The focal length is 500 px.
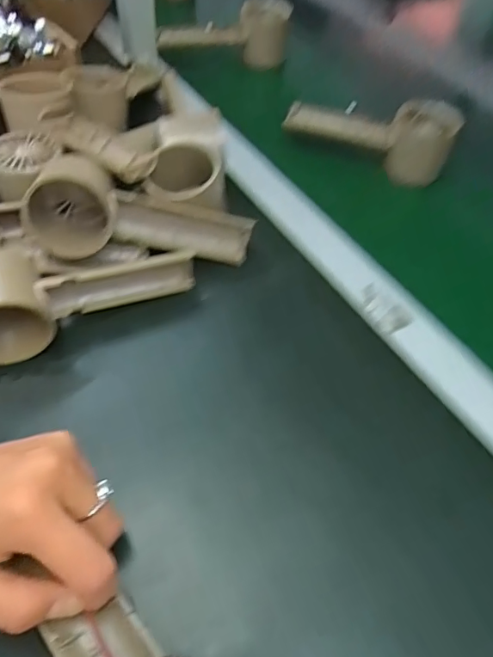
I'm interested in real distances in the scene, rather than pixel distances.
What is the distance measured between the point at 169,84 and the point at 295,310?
0.320 m

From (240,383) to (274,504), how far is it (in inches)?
4.53

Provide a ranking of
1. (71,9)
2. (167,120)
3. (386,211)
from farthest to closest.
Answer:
(71,9) > (386,211) > (167,120)

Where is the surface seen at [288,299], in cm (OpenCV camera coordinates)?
(3.3, -2.2, 38.4)

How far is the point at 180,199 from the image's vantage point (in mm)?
365

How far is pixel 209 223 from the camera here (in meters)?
0.376

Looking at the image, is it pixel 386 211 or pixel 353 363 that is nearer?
pixel 353 363

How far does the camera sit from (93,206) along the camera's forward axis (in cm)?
38.6

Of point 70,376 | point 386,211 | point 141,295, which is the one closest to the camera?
point 70,376

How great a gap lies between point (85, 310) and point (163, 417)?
0.322ft

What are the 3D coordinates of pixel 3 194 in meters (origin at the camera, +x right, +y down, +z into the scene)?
(-0.181, -0.100, 0.372)

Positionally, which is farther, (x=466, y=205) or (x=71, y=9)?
(x=71, y=9)

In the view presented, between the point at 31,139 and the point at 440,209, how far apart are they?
1.248 ft

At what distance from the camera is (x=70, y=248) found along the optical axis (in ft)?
1.234

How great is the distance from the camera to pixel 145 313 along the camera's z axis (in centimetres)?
36.5

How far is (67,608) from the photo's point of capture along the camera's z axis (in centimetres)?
21.6

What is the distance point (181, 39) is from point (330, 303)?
0.405 m

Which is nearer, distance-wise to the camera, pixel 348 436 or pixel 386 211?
pixel 348 436

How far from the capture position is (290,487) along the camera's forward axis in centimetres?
41.0

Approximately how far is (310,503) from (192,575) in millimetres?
115

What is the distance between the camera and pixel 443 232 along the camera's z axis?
508 millimetres

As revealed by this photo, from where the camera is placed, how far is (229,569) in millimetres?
418

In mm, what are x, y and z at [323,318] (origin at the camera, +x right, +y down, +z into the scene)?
(58, -7, 375)
